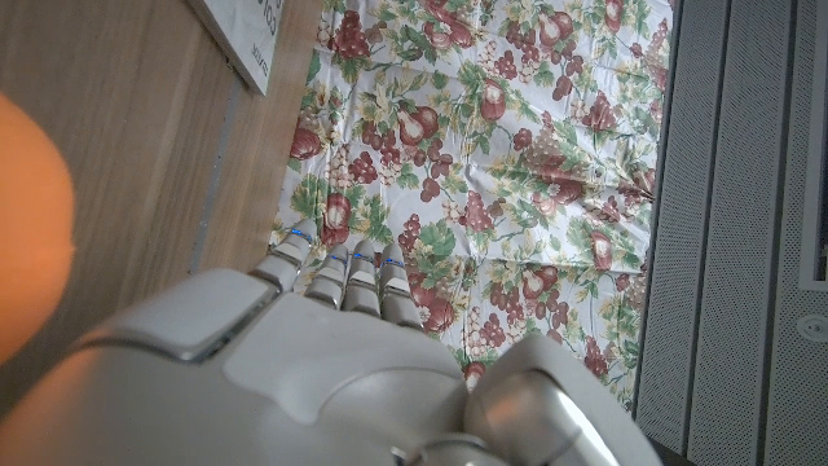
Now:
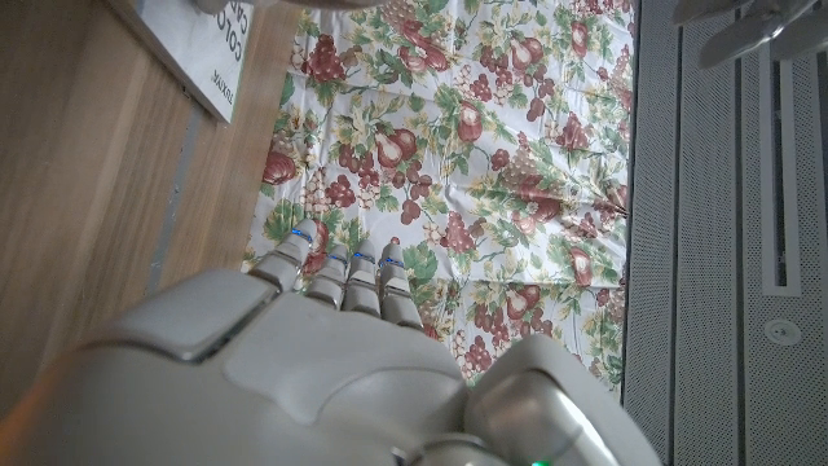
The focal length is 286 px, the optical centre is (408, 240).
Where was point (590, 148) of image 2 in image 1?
[618, 129]
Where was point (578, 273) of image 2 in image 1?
[598, 257]
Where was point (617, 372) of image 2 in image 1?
[633, 357]
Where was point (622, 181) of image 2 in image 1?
[651, 165]
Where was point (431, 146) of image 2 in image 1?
[453, 125]
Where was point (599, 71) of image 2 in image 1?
[633, 48]
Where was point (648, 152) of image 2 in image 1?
[682, 135]
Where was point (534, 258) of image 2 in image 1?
[553, 240]
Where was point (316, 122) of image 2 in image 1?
[340, 99]
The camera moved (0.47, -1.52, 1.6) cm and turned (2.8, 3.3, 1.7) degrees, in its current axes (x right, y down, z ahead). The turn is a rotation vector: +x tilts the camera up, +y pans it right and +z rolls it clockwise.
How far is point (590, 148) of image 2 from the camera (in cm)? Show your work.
Same point in image 1: (618, 129)
Lens distortion: small, but non-square pixels can throw off triangulation
Estimated depth: about 70.3 cm
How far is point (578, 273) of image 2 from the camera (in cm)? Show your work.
Same point in image 1: (598, 257)
Lens distortion: small
With the camera's turn undone = (598, 257) rotated by (-2.8, -3.3, -1.7) degrees = (576, 265)
Parallax in y = 265 - 273 = -8 px, too small to triangulate
Estimated depth: about 64.8 cm
